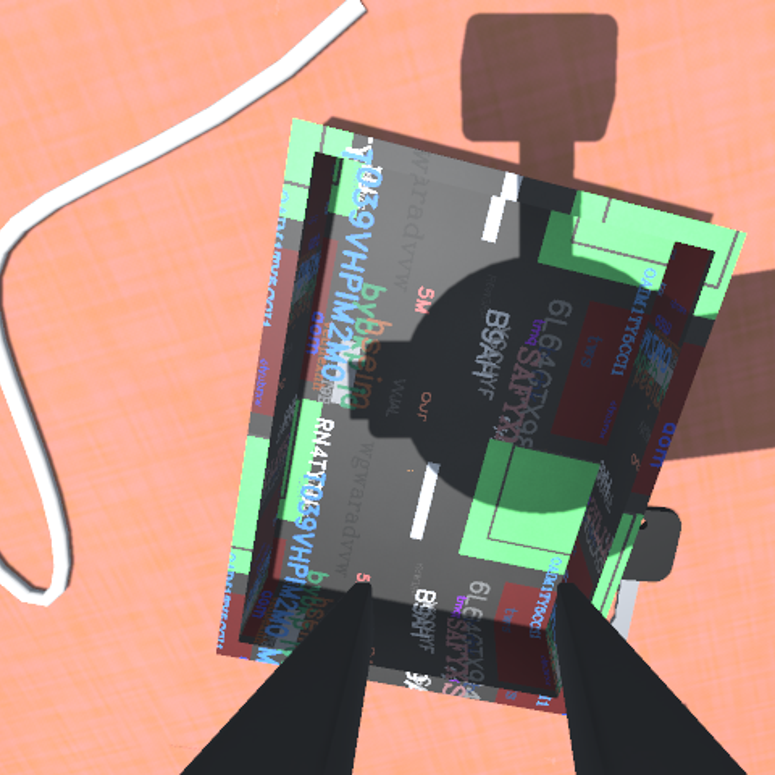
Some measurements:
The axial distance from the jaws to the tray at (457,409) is 3.9 inches.
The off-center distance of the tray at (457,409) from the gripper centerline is 0.1 inches left.
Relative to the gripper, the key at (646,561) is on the right.
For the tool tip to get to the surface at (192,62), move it 2.8 inches left, 3.5 inches up and 4.1 inches forward.
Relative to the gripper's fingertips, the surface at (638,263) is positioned 2.0 inches right, 1.5 inches up and 4.0 inches forward.
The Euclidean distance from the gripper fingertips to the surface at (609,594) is 3.7 inches.
